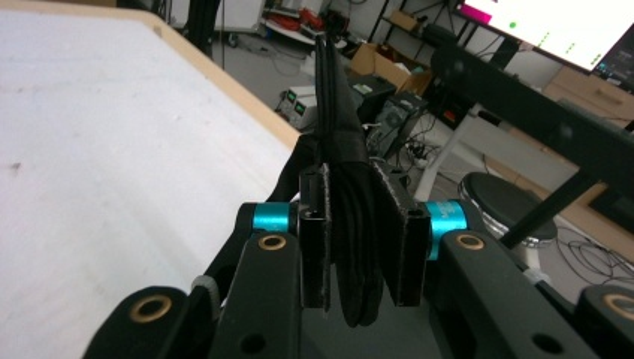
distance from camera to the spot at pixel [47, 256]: 0.21 meters
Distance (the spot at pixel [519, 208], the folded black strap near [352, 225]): 1.13 meters
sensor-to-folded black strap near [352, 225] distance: 0.09 meters
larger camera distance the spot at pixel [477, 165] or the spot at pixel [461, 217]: the spot at pixel [477, 165]
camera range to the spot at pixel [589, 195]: 2.00 meters
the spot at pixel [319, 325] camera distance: 0.23 meters
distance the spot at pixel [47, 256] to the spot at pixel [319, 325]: 0.19 meters
